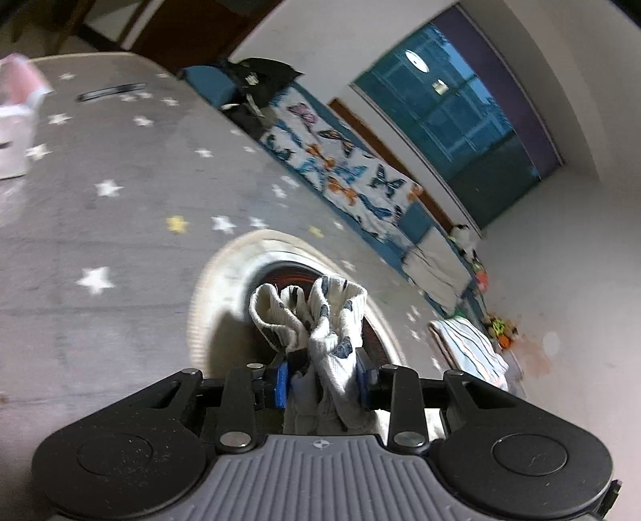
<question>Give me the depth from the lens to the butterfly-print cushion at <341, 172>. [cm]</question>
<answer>Its depth is about 177.7 centimetres.</answer>
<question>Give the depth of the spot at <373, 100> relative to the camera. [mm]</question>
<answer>Looks like 2254 millimetres.</answer>
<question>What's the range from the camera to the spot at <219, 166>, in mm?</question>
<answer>365 millimetres or so.</answer>
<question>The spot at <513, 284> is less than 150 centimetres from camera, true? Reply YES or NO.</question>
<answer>NO.</answer>
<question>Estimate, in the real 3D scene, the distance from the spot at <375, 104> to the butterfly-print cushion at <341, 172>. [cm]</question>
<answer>The distance is about 96.9 centimetres.</answer>
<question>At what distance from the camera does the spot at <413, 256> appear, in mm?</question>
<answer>About 2091 millimetres.</answer>
